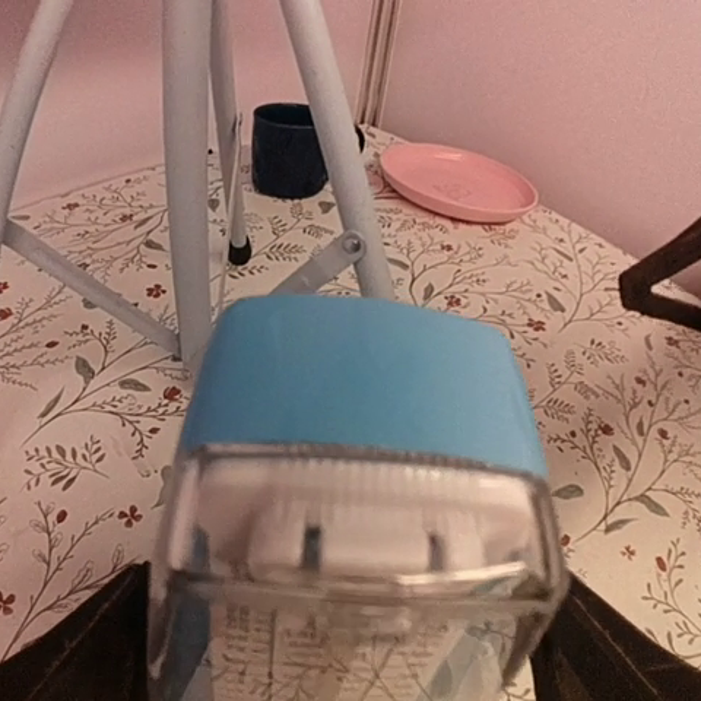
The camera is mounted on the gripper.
how far in front of the tool tip is the tripod, along the approach
Use a full sentence. Answer: Projected onto the approach axis, the distance from the fingertips to the tripod comes to 0.131 meters.
gripper cam: up or down to line up with the tripod? Use a full sentence. Answer: To line up on the tripod, the camera view shows the gripper should go up.
is the tripod more right than the gripper fingers
Yes or no? Answer: No.
